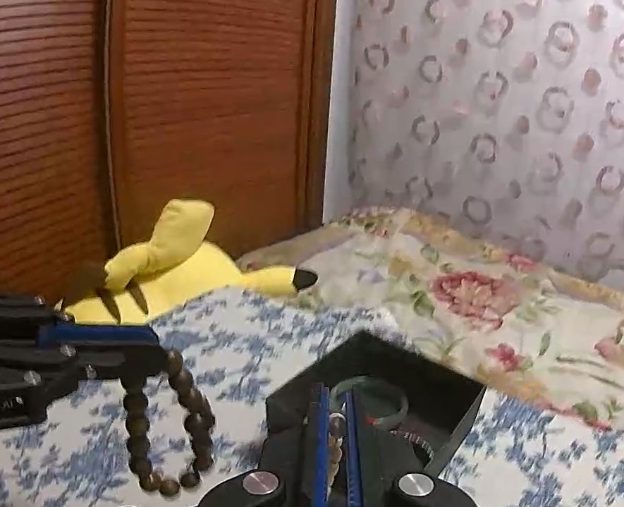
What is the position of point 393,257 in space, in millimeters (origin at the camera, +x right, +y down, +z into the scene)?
(248, 10, 1321)

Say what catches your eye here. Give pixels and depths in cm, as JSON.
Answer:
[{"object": "wooden wardrobe", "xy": [57, 62], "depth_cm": 72.8}]

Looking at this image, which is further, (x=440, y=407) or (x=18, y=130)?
(x=18, y=130)

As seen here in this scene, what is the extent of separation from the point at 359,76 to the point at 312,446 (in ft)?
7.926

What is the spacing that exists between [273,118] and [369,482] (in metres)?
1.311

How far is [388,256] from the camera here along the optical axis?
1.317 metres

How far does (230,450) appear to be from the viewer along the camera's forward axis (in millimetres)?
328

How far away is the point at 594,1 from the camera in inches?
56.22

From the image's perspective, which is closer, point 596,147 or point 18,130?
point 18,130

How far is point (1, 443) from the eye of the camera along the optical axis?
30.1cm

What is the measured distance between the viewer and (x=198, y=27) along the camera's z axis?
955 millimetres

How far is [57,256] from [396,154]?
1.834m

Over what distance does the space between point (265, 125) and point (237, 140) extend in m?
0.128

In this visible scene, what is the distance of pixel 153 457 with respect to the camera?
313mm

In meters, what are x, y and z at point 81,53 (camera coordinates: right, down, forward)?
(-0.496, -0.436, 0.768)

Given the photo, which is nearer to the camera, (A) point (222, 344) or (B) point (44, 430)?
(B) point (44, 430)

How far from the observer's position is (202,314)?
51.9 centimetres

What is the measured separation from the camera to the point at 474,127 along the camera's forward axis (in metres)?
1.987
